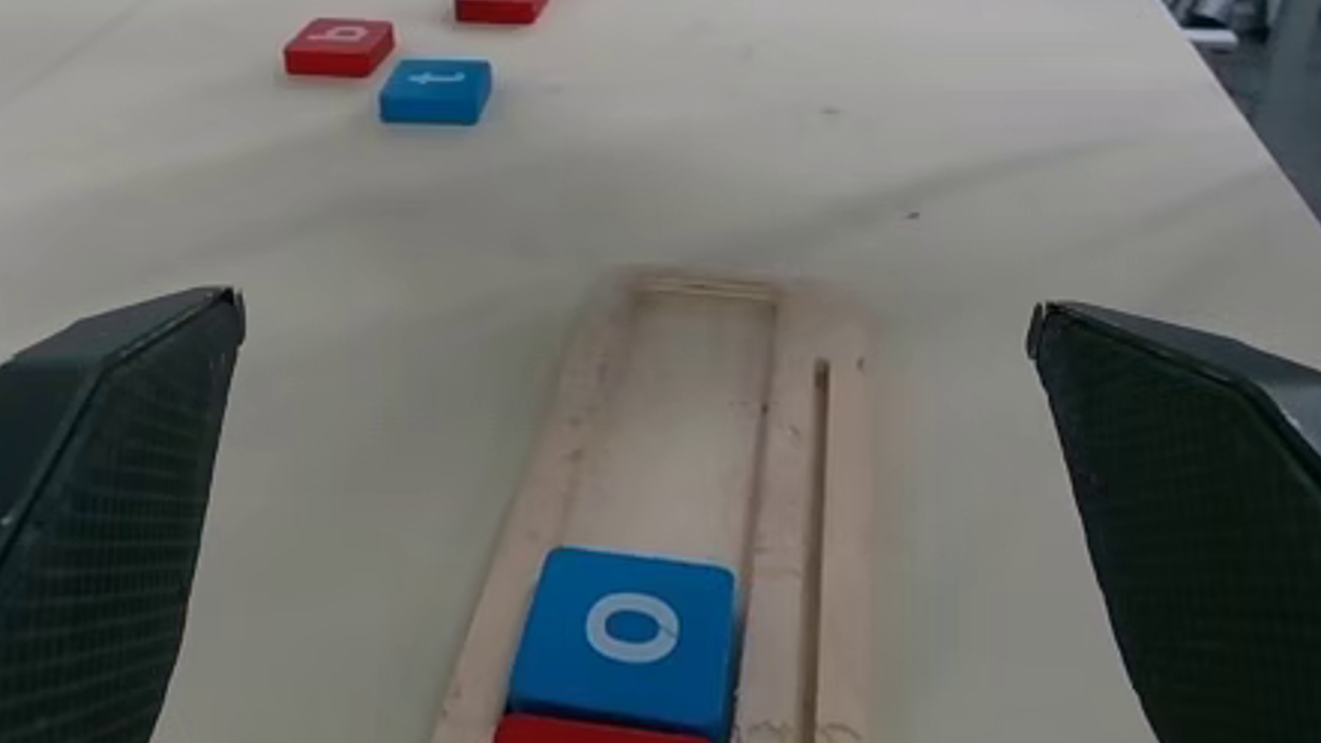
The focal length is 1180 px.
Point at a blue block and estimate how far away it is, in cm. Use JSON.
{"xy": [627, 645], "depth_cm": 16.5}
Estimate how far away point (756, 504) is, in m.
0.197
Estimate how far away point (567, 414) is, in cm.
22.1
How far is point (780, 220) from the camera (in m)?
0.297
